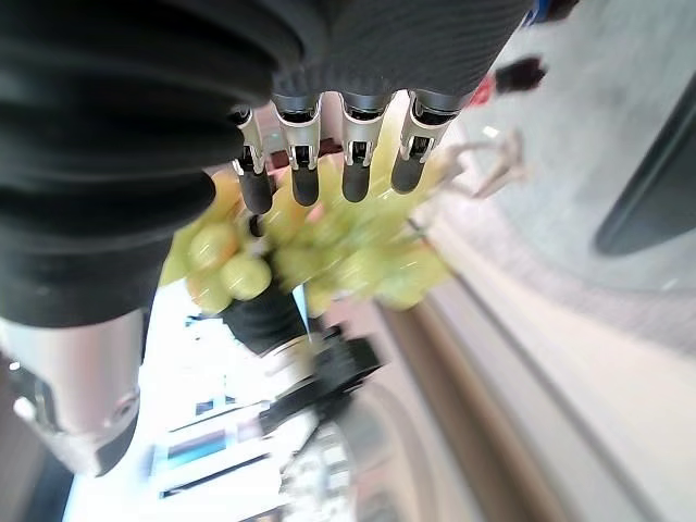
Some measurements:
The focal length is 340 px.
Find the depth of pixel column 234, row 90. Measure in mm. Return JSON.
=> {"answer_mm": 63}
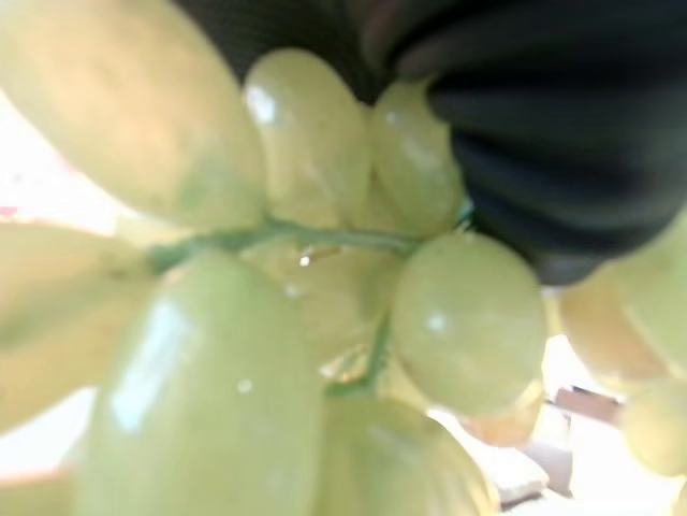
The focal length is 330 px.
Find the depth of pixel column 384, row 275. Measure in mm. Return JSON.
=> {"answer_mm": 80}
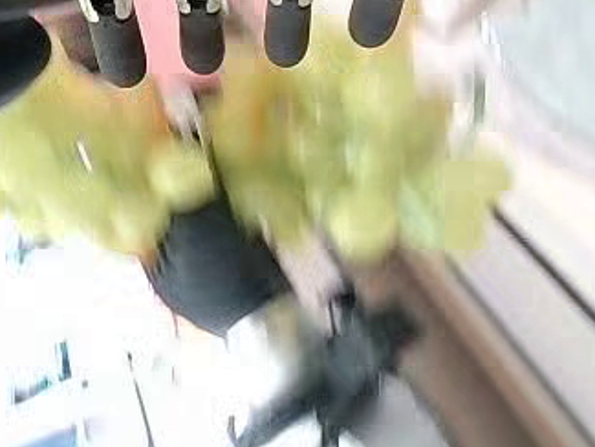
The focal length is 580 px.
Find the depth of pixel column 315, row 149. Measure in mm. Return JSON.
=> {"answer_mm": 201}
